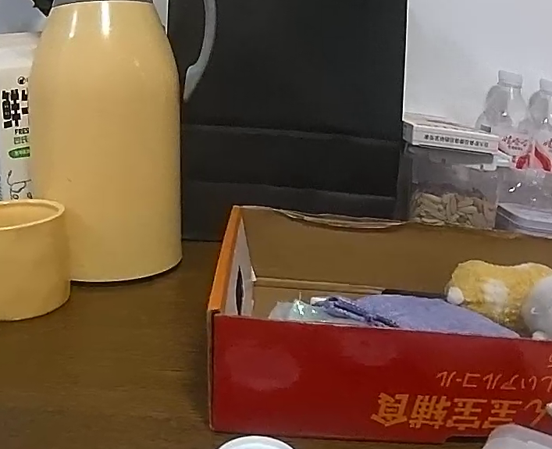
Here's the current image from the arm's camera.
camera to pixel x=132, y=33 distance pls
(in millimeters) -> 475
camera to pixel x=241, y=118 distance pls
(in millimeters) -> 629
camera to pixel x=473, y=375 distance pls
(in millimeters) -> 288
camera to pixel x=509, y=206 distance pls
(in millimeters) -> 687
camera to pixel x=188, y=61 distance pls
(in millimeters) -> 615
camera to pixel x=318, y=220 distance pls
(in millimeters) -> 501
